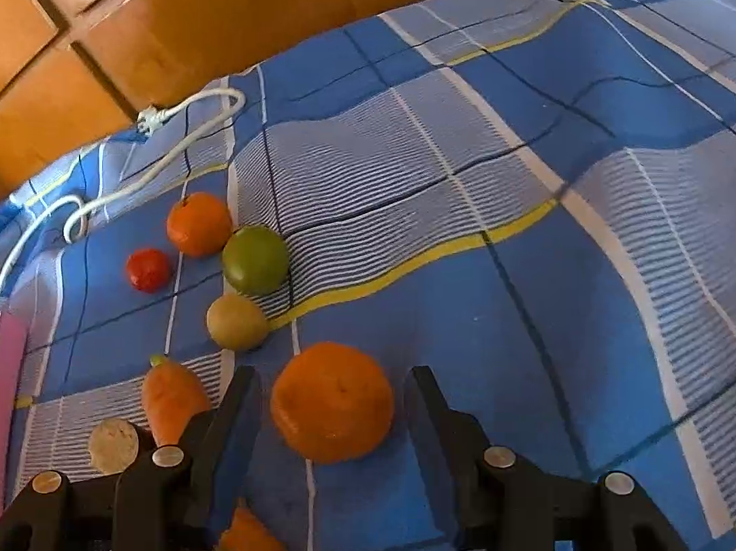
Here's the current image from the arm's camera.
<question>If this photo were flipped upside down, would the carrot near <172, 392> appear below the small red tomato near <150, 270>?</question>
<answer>no</answer>
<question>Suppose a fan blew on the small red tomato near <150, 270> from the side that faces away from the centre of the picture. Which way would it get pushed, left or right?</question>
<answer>right</answer>
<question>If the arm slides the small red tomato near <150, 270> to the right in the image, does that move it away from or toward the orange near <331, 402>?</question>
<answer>toward</answer>
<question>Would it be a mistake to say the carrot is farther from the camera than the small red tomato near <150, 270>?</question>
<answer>yes</answer>
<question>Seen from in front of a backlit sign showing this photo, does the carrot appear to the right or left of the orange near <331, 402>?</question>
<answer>left</answer>
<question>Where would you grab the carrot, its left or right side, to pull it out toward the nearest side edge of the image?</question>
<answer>left</answer>
